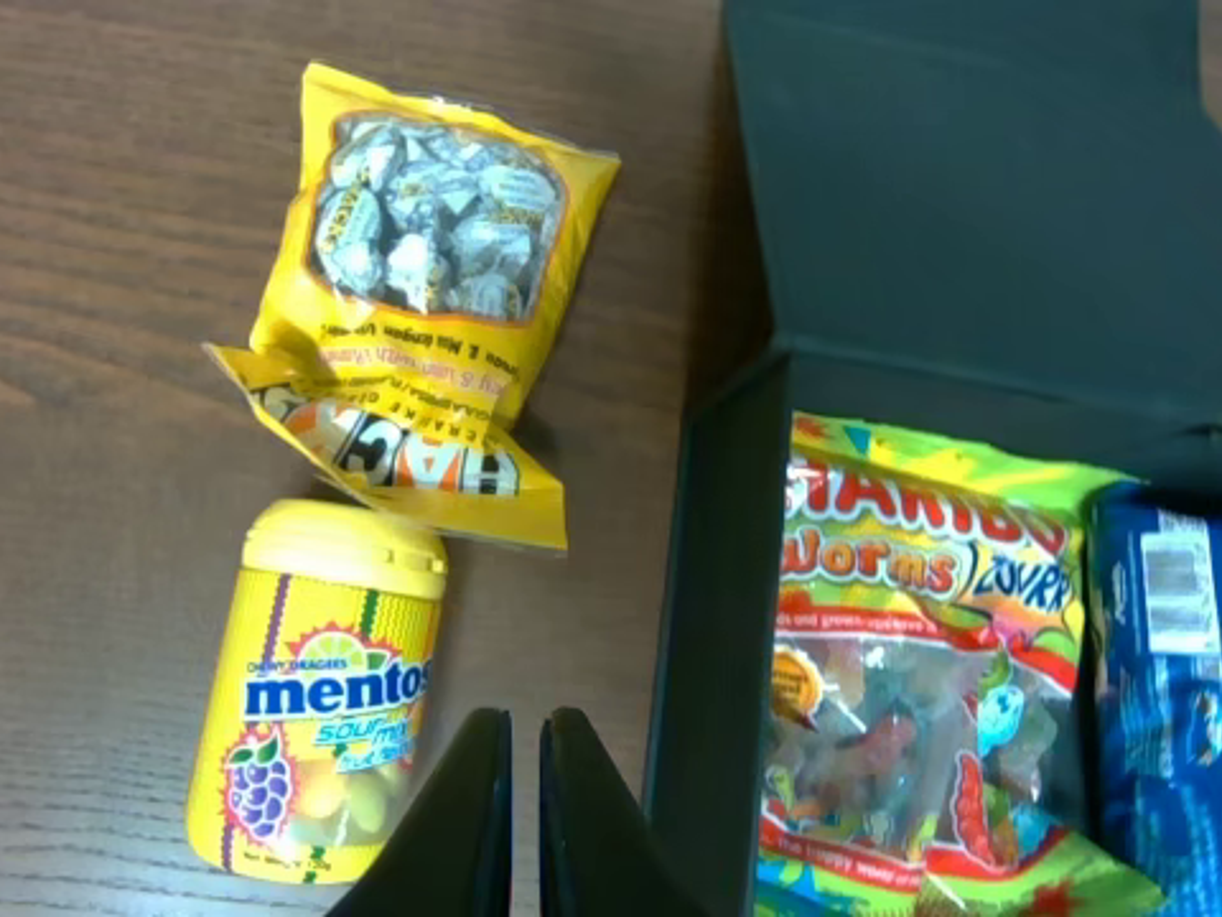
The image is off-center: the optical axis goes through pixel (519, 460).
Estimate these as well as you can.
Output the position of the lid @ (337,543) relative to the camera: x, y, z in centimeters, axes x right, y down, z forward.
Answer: -4.7, 2.1, 21.1
